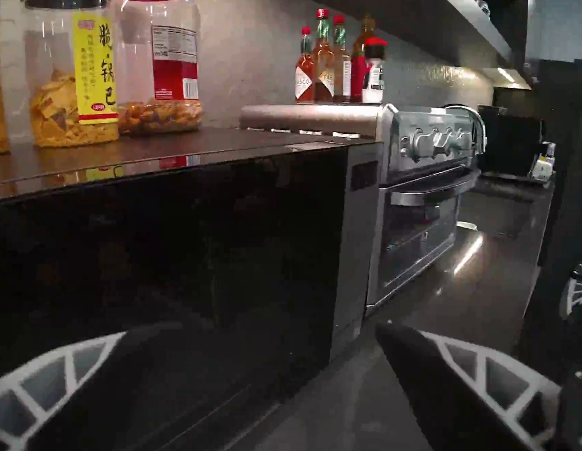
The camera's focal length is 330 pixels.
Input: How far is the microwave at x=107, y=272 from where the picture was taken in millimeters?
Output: 177 mm
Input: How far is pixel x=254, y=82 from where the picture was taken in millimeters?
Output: 728 mm
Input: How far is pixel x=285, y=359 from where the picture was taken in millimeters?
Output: 352 mm
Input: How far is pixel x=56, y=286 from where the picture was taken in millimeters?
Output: 157 mm
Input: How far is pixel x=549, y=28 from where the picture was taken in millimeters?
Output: 2261 mm
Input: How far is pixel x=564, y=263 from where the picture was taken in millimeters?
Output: 659 mm
